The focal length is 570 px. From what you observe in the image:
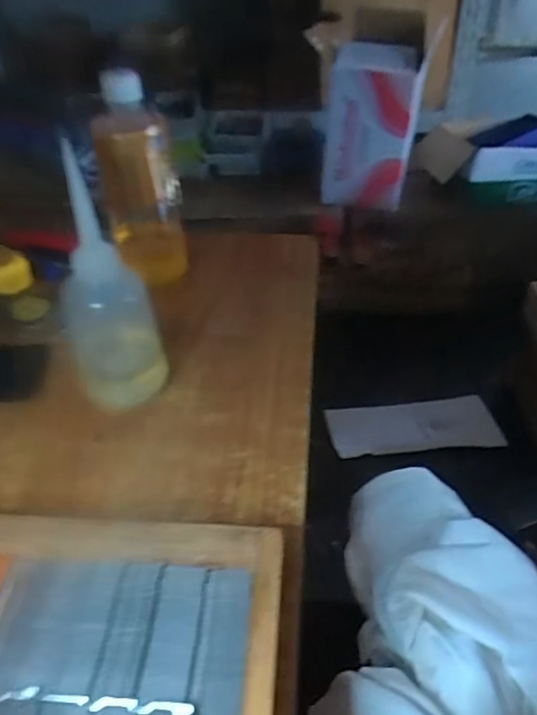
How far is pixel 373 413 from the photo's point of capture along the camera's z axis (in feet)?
4.671

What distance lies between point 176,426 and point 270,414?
0.069 metres

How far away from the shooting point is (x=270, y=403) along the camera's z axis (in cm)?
43.0

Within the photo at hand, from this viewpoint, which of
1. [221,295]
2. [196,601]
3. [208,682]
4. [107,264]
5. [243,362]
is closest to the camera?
[208,682]

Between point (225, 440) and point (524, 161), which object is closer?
point (225, 440)

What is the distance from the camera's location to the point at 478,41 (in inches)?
78.88

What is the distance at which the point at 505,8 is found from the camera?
6.360 feet

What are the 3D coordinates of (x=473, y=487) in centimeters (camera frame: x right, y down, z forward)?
(54.2, 34.4, 151.2)

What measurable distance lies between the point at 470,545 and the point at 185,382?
0.850ft

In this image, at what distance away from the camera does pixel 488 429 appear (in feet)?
4.509

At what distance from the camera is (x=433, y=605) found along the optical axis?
1.325 feet

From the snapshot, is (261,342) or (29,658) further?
(261,342)

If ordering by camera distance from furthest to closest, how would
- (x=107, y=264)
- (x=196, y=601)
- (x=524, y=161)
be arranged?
1. (x=524, y=161)
2. (x=107, y=264)
3. (x=196, y=601)

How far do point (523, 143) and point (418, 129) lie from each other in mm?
388

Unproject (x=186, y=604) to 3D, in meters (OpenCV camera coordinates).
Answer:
(-0.044, 0.131, 0.302)

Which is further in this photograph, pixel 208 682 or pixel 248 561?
pixel 248 561

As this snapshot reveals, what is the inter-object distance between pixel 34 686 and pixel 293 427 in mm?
216

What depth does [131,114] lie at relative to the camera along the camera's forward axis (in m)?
0.513

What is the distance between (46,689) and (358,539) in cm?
33.1

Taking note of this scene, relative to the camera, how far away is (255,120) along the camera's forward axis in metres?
2.166

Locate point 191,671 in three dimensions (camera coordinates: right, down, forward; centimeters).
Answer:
(-3.7, 15.2, 27.5)

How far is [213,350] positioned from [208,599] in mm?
227

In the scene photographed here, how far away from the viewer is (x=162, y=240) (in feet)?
1.835
